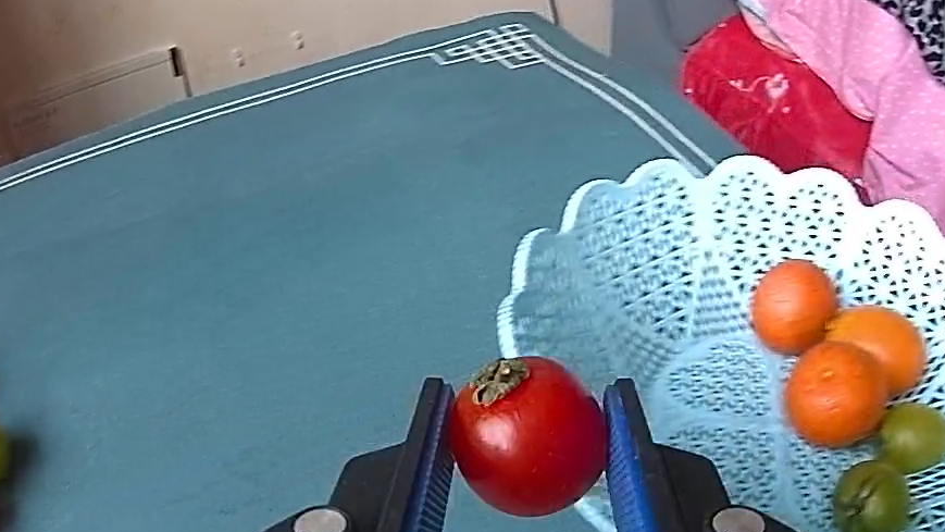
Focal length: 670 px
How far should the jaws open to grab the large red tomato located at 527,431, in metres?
0.026 m
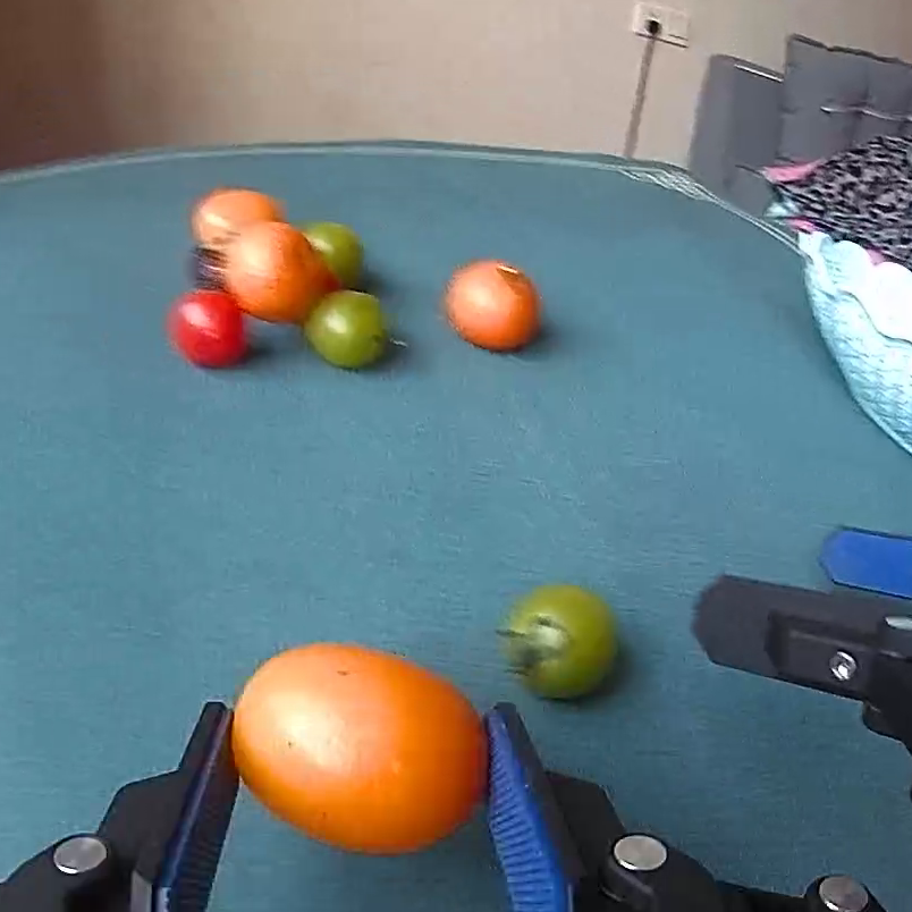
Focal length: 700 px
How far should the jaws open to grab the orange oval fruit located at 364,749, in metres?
0.043 m
